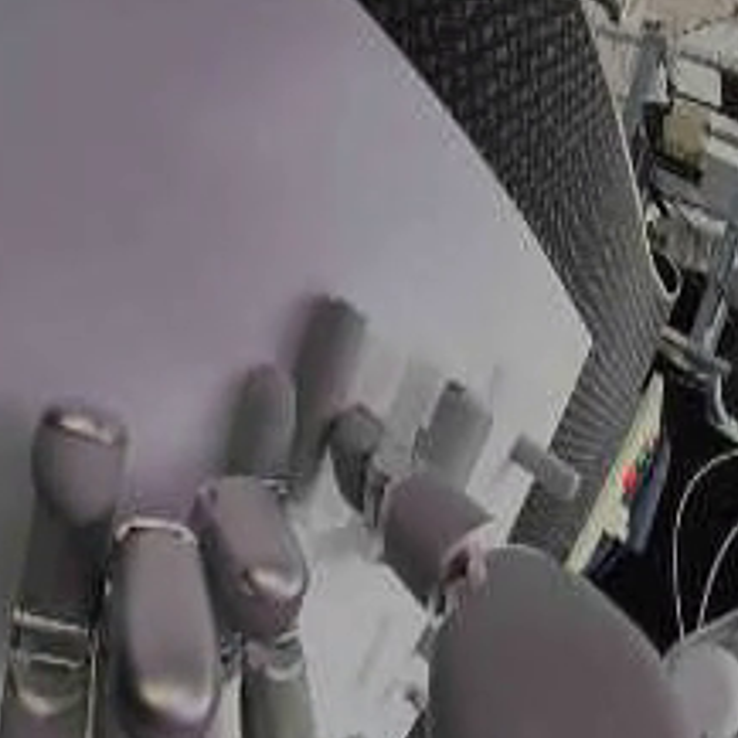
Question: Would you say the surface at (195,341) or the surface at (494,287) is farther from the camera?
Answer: surface at (494,287)

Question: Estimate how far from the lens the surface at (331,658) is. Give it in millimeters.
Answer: 209

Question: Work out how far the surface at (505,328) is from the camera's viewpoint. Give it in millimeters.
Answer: 226

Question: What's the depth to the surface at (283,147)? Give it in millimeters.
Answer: 112

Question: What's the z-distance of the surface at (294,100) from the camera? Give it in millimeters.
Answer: 109

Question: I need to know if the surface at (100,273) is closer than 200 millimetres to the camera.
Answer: Yes

